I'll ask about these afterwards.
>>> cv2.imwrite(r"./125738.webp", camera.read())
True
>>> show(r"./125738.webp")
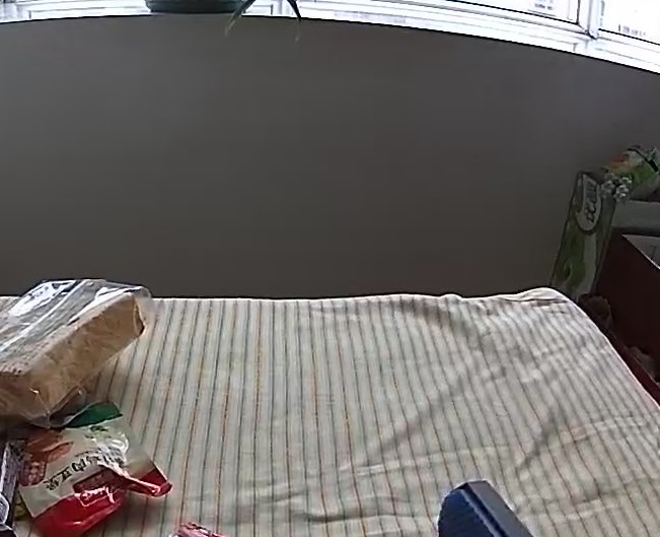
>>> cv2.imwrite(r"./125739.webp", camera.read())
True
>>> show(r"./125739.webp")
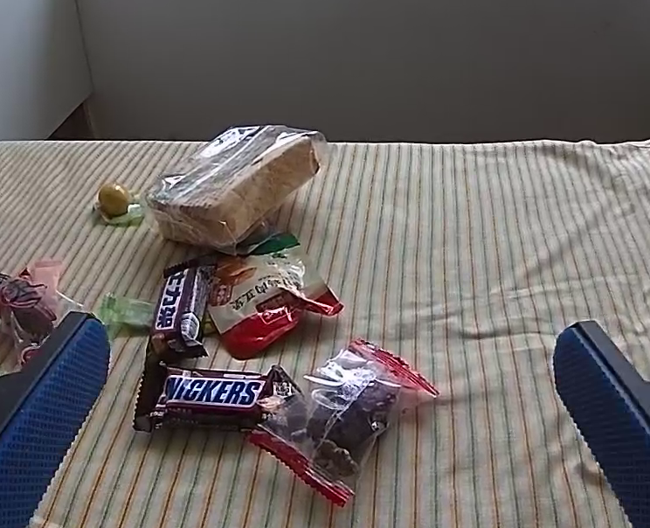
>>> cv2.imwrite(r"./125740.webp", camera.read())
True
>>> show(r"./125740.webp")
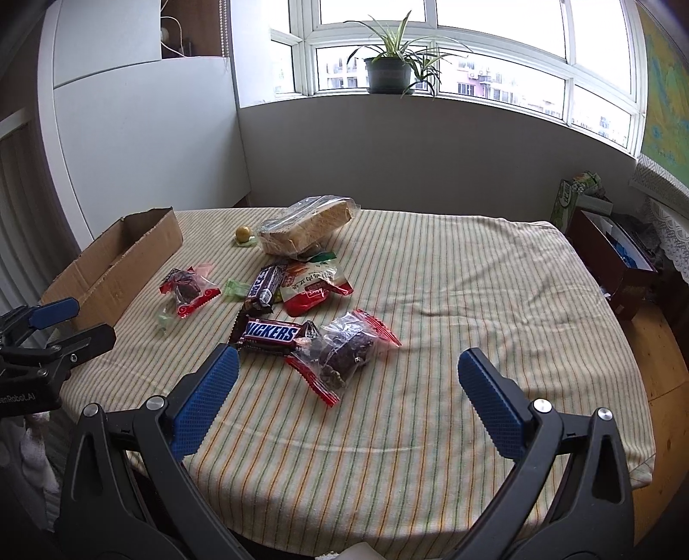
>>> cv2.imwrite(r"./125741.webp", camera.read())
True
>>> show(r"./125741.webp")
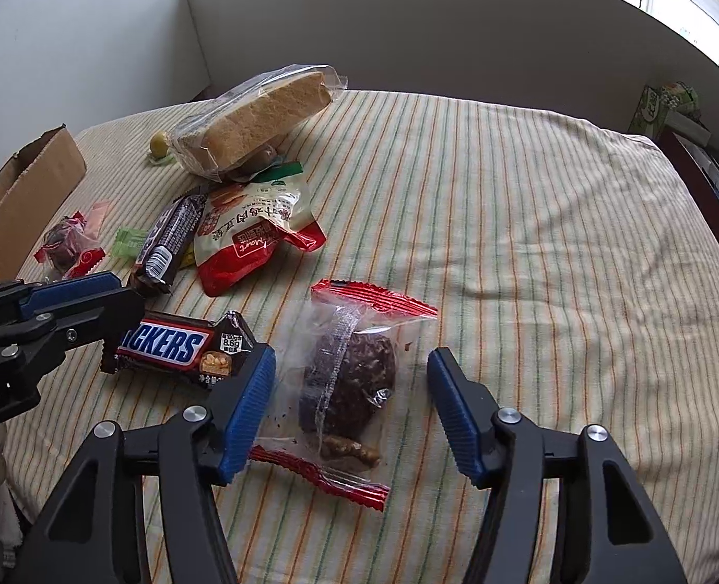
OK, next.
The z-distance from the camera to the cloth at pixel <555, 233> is 16 centimeters.
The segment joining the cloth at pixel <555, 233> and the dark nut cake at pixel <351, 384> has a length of 15 centimeters.
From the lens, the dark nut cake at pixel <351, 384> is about 10 centimeters away.
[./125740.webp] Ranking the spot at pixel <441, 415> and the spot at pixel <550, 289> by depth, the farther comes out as the spot at pixel <550, 289>.
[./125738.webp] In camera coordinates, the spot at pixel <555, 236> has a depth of 101 centimeters.
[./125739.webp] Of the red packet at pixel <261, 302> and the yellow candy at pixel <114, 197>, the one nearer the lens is the red packet.
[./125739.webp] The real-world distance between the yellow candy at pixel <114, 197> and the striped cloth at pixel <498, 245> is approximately 29 centimeters.
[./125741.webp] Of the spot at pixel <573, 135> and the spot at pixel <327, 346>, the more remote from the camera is the spot at pixel <573, 135>.
